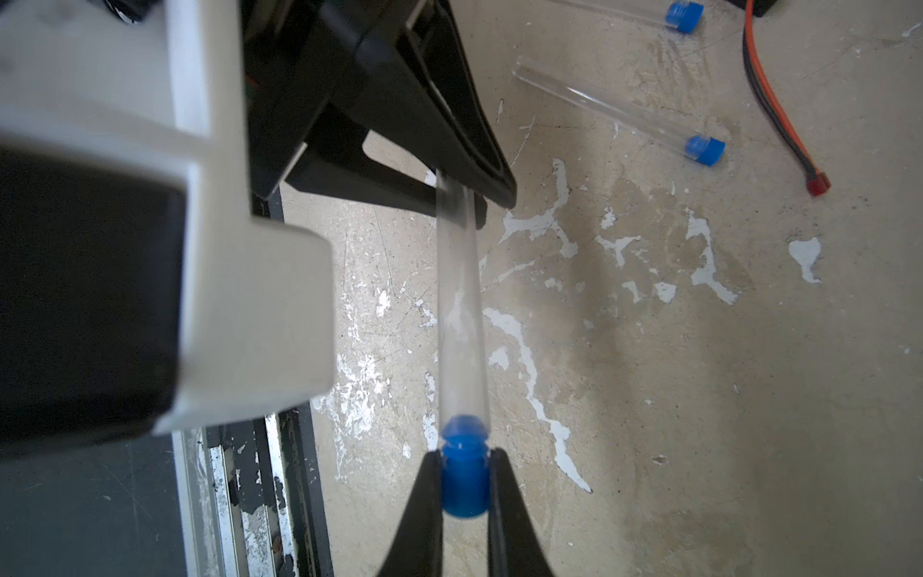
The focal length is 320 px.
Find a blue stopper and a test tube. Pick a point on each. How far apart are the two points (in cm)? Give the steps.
Blue stopper: at (466, 473), depth: about 8.5 cm
Test tube: at (700, 147), depth: about 22.6 cm
Difference across the image: about 21.6 cm
Depth difference = 22.6 - 8.5 = 14.1 cm
Total distance = sqrt(difference across the image^2 + depth difference^2) = sqrt(21.6^2 + 14.1^2) = 25.8 cm
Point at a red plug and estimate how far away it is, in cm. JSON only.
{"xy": [818, 185], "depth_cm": 22.0}
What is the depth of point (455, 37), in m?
0.117
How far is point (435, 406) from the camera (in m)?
0.250
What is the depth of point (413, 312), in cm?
25.1
